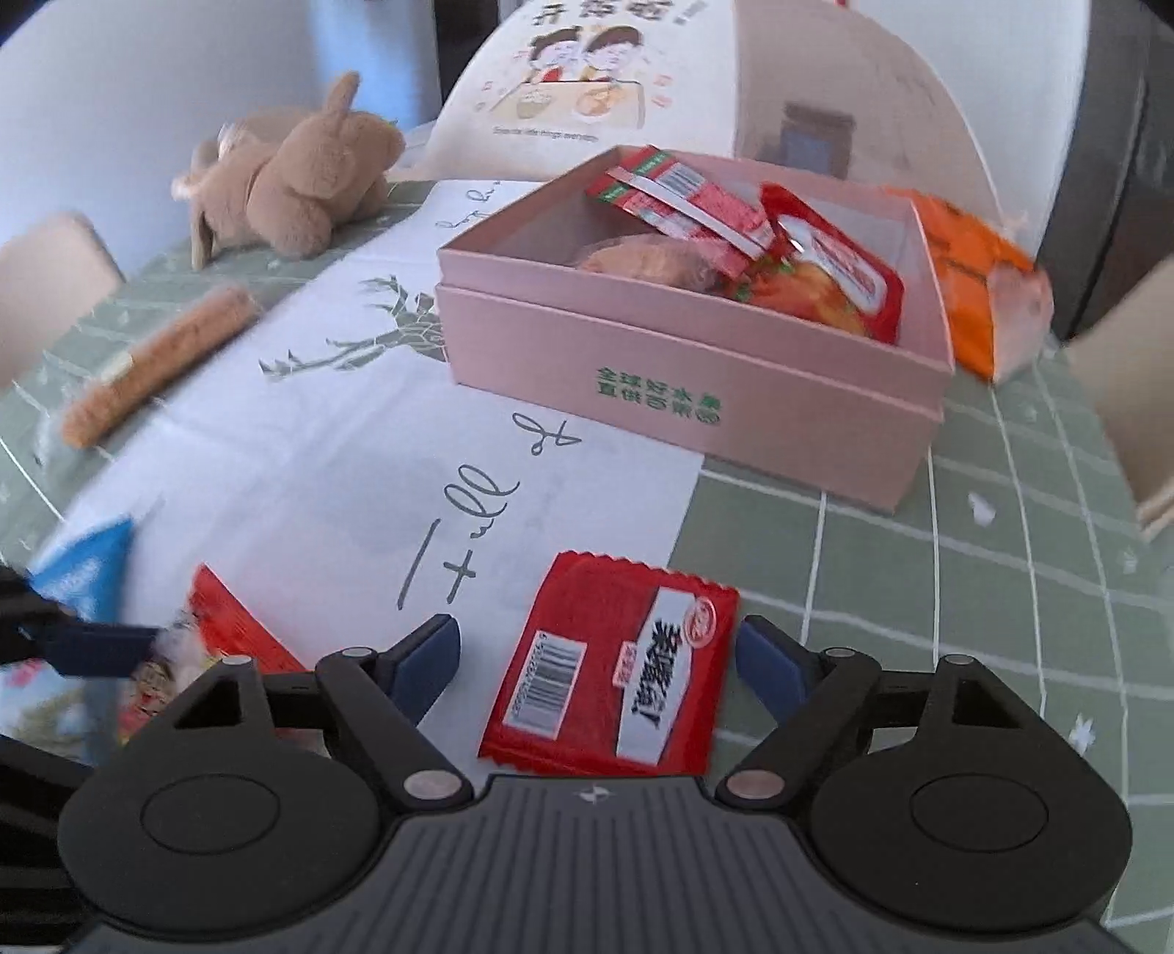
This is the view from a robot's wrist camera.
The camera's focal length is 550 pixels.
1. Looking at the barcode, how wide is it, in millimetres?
About 13 millimeters across.
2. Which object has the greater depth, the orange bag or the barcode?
I think the orange bag.
